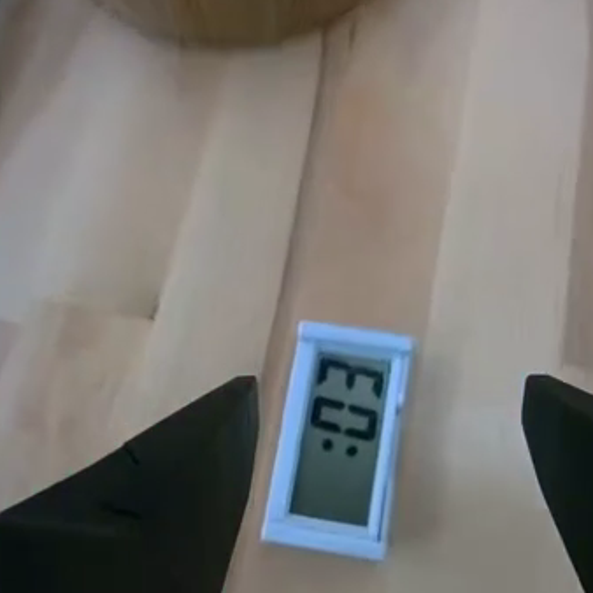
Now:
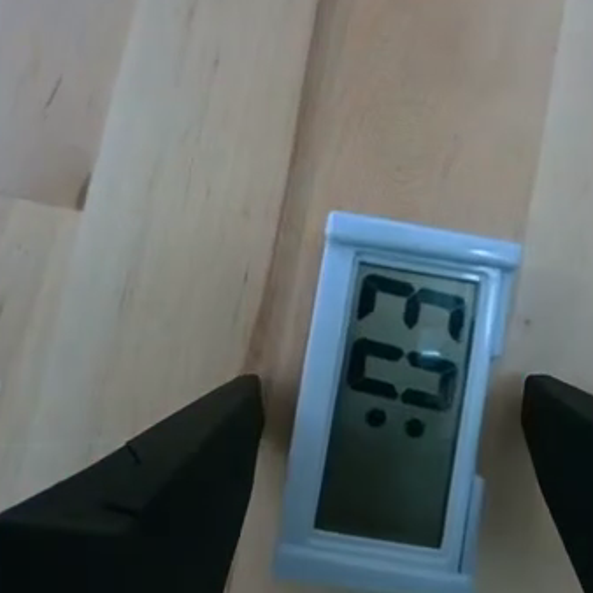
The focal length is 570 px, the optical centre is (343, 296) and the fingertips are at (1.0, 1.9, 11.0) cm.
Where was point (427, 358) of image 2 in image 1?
[359, 408]
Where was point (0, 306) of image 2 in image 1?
[101, 383]
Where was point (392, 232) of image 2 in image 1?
[337, 332]
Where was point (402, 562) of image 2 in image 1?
[343, 534]
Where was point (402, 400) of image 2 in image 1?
[344, 434]
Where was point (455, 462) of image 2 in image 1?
[375, 472]
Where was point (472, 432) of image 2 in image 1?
[386, 453]
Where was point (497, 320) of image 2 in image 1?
[401, 384]
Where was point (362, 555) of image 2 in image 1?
[318, 529]
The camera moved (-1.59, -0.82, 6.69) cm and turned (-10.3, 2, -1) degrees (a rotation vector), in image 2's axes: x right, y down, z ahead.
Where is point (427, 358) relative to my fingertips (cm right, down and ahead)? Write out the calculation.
In image 1: (359, 408)
Lens distortion: small
Corrected for the turn = (359, 408) rotated by (10.3, -2, 1) degrees = (338, 304)
Disparity in x = 338 - 427 = -89 px
Pixels from centre = 338 - 343 = -5 px
Depth = (focal length * move right - pixels from centre * move ahead) / disparity = (570 * (-1.59) - (-5) * 6.69) / (-89) = (-906.3 - (-33.45)) / (-89) = -872.85 / (-89) = 9.8 cm
Right of the camera = (x - centre x) * depth / focal length = (427 - 343) * 9.8 / 570 = 1.4 cm
Down from the camera = (y - centre y) * depth / focal length = (358 - 296) * 9.8 / 570 = 1.1 cm
From the fingertips = (right, down, depth) - fingertips = (1.4, 1.1, 9.8) - (1.0, 1.9, 11.0) = (0.4, -0.8, -1.2) cm
Is that point where the fingertips would close? maybe
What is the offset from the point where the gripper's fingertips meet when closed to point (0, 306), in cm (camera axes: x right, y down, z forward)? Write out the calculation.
In image 1: (101, 383)
Lens distortion: small
Corrected for the turn = (101, 383) rotated by (10.3, -2, 1) degrees = (79, 276)
Disparity in x = 79 - 0 = 79 px
Pixels from centre = 79 - 343 = -264 px
Depth = (focal length * move right - pixels from centre * move ahead) / disparity = (570 * (-1.59) - (-264) * 6.69) / 79 = (-906.3 - (-1766.16)) / 79 = 859.86 / 79 = 10.9 cm
Right of the camera = (x - centre x) * depth / focal length = (0 - 343) * 10.9 / 570 = -6.6 cm
Down from the camera = (y - centre y) * depth / focal length = (306 - 296) * 10.9 / 570 = 0.2 cm
From the fingertips = (right, down, depth) - fingertips = (-6.6, 0.2, 10.9) - (1.0, 1.9, 11.0) = (-7.6, -1.7, -0.1) cm
Is that point where the fingertips would close? no
